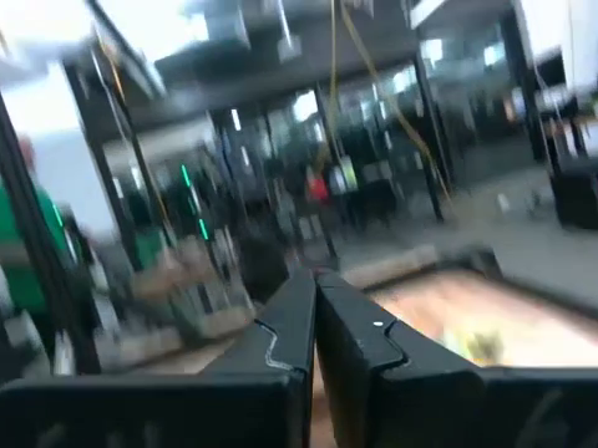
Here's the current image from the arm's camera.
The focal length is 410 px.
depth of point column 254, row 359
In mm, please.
61 mm
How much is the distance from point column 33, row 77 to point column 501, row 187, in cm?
502.2 cm
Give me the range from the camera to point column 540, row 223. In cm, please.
378.5 cm
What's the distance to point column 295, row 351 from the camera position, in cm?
6.4 cm
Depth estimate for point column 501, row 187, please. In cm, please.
516.9 cm
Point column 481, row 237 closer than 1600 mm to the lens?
Nope
